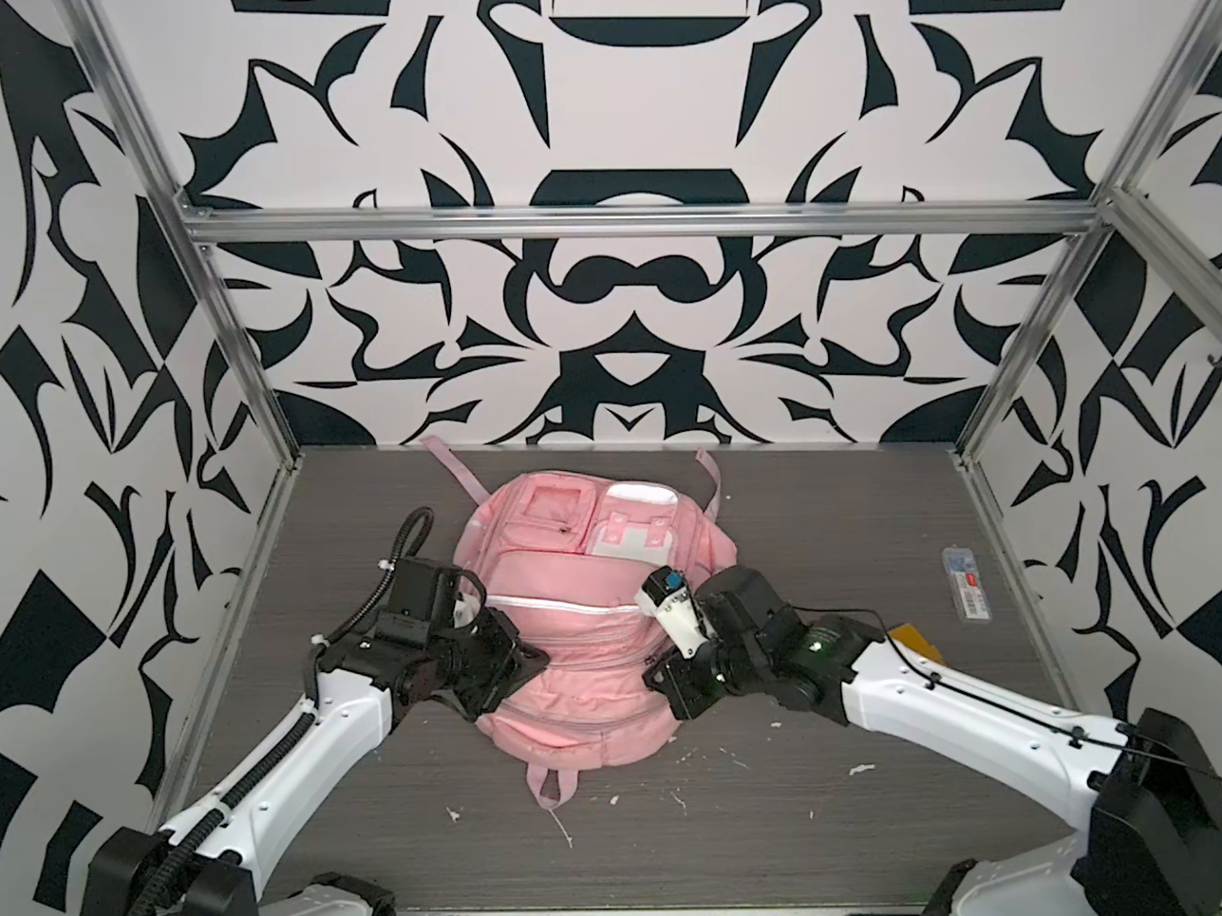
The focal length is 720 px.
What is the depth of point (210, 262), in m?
1.005
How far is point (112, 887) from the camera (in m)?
0.413
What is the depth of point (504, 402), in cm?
122.0
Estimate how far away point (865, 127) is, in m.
0.883
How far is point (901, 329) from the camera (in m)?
1.120
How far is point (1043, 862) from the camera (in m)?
0.557
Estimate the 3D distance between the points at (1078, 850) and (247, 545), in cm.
115.0
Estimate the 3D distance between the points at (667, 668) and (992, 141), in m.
0.776
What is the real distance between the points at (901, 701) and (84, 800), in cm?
84.5
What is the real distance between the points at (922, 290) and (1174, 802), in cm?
78.4
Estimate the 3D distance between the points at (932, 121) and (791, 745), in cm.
79.0
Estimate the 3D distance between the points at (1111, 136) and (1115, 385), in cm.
30.8
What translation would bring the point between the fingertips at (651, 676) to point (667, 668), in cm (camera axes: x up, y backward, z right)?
3.1, 10.8, 0.8
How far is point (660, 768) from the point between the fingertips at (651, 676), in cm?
14.4
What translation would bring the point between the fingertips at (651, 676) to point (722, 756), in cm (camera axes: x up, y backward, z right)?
-11.6, -7.6, 9.4
